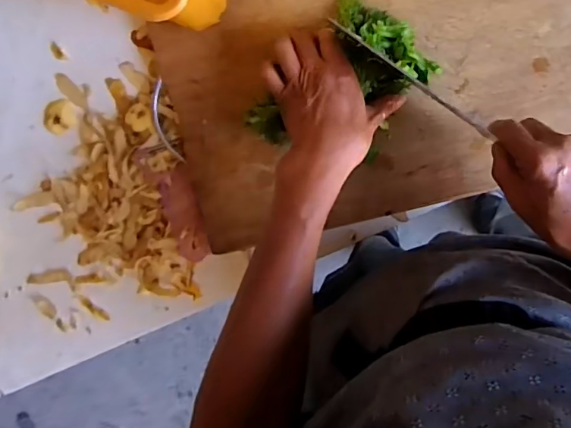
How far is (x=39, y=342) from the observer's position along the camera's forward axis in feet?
2.381

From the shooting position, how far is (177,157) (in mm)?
617

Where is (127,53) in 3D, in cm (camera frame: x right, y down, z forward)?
(-17.9, -19.1, 61.2)

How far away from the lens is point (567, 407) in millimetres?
278

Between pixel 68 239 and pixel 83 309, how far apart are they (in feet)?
0.295

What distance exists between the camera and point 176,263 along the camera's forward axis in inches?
25.93

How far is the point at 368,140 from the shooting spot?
0.451m

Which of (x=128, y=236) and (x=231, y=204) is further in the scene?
(x=128, y=236)

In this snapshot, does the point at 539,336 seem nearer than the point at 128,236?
Yes

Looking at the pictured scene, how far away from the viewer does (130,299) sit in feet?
2.250

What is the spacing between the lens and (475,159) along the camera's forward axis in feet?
1.670

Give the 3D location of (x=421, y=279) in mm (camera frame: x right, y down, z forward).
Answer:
(122, 56, 440)

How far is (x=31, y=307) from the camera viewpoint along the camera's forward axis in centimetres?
71.9

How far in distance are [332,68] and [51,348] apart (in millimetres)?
519

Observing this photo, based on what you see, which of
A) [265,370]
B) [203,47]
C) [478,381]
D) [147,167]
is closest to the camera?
[478,381]

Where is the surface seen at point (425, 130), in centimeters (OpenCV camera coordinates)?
(15.3, -9.2, 52.5)

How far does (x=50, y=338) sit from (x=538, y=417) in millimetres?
618

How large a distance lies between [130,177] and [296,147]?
10.51 inches

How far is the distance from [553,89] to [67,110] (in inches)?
22.03

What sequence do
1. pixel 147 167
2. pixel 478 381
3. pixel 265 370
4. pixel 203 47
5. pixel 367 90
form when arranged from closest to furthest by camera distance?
pixel 478 381, pixel 265 370, pixel 367 90, pixel 203 47, pixel 147 167

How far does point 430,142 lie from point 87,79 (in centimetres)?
40.8

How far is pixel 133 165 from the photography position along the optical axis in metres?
0.631

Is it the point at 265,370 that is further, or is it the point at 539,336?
the point at 265,370
